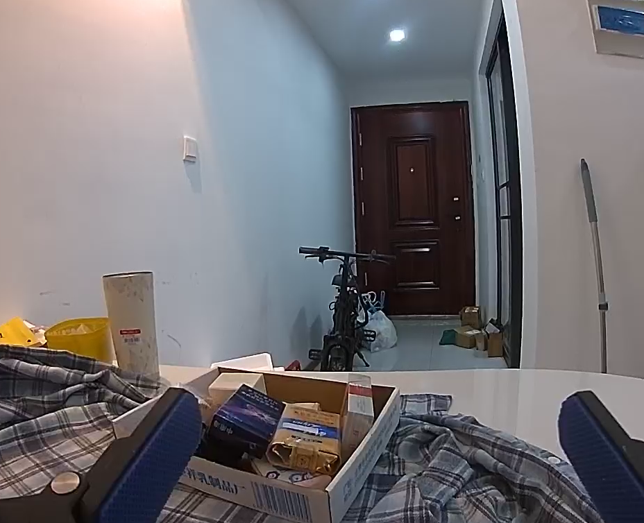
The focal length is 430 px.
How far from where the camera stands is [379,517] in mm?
252

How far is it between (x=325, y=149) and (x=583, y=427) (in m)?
3.39

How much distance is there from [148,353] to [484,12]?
2720 mm

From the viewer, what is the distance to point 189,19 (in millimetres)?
1423

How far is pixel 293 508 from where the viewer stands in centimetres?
27.6

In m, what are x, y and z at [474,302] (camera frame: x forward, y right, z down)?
(4.087, 1.525, 0.409)

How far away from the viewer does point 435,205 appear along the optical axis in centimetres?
414.2

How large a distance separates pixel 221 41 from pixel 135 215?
0.95m

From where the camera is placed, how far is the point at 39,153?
0.85 meters

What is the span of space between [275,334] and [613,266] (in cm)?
170.8

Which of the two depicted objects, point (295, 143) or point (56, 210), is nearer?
point (56, 210)

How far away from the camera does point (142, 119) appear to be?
4.096 feet

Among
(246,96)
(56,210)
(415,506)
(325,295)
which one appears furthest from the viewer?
(325,295)

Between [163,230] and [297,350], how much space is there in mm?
1472

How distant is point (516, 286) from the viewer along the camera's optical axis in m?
2.47

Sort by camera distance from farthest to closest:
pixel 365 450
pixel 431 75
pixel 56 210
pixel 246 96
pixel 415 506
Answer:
pixel 431 75 → pixel 246 96 → pixel 56 210 → pixel 365 450 → pixel 415 506

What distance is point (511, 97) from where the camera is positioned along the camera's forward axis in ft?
7.61

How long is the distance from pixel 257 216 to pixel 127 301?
62.33 inches

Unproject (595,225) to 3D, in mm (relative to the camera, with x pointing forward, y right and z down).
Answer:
(1321, 990, -137)

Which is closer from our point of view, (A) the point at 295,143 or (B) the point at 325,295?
(A) the point at 295,143

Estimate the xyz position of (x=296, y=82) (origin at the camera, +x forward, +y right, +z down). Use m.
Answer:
(2.678, -0.192, -1.189)

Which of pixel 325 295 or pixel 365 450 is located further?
pixel 325 295

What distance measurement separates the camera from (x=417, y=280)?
13.924ft
